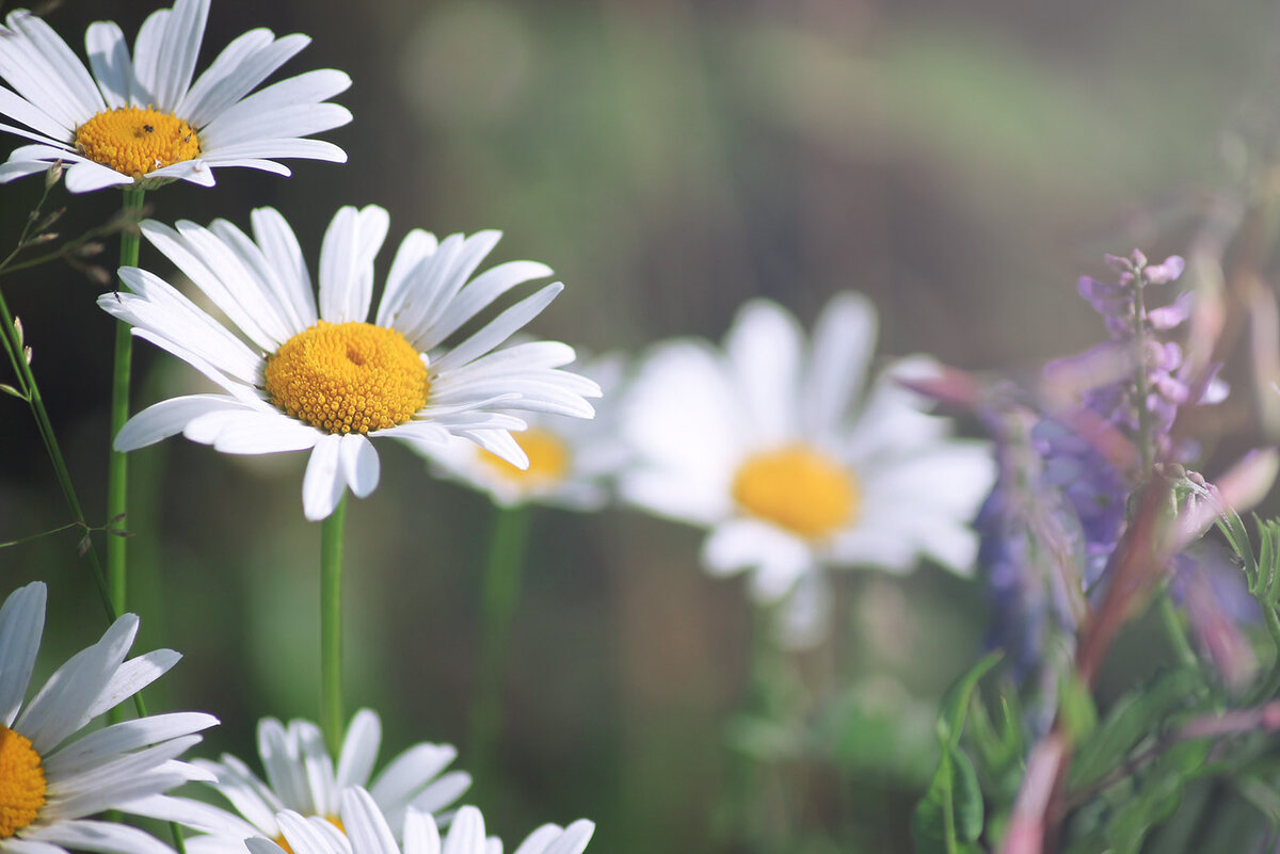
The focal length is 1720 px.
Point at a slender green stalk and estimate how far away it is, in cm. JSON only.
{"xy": [117, 421], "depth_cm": 17.2}
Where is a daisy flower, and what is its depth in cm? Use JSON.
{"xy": [339, 348], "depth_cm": 17.3}
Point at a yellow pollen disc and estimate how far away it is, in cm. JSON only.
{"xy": [348, 377], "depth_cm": 16.9}
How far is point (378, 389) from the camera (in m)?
0.170
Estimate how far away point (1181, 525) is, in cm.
15.9
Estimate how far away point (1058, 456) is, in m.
0.183
